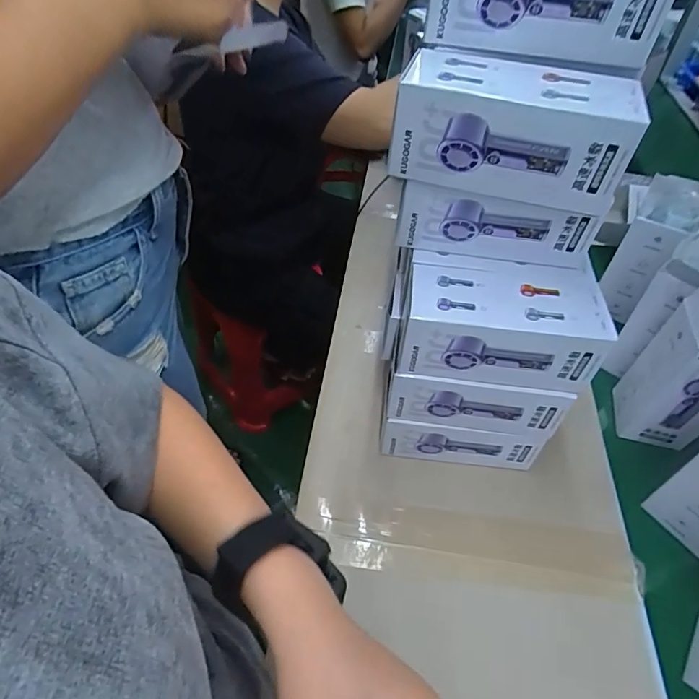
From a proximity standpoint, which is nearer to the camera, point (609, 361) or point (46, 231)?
point (46, 231)

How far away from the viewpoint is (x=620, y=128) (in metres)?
0.306

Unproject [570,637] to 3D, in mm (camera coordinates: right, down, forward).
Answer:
(213, 276, 458)

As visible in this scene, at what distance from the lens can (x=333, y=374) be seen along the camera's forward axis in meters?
0.670

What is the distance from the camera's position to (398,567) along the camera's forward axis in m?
0.472

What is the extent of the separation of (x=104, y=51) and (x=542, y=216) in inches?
13.56

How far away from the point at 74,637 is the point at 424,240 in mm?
371

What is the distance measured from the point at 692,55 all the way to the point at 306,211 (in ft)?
4.040

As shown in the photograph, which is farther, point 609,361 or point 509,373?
point 609,361

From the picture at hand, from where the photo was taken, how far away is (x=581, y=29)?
1.134ft

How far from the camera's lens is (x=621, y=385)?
591mm

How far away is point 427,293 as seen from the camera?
0.400m

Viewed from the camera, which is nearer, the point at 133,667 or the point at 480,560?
the point at 133,667

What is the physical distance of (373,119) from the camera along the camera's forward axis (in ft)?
2.412

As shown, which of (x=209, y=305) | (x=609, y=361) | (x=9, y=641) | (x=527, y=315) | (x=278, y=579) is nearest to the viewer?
(x=9, y=641)

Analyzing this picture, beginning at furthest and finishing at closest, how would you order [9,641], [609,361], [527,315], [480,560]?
[609,361], [480,560], [527,315], [9,641]

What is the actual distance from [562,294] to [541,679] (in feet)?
1.217

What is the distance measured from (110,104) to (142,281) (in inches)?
5.70

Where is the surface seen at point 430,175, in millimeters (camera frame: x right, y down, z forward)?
(62, -135, 369)

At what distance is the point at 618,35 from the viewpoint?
33.4 centimetres

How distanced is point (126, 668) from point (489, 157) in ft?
1.147

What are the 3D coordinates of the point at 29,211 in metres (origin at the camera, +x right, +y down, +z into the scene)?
(-0.230, -0.099, 0.343)

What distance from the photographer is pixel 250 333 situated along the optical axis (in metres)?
1.321
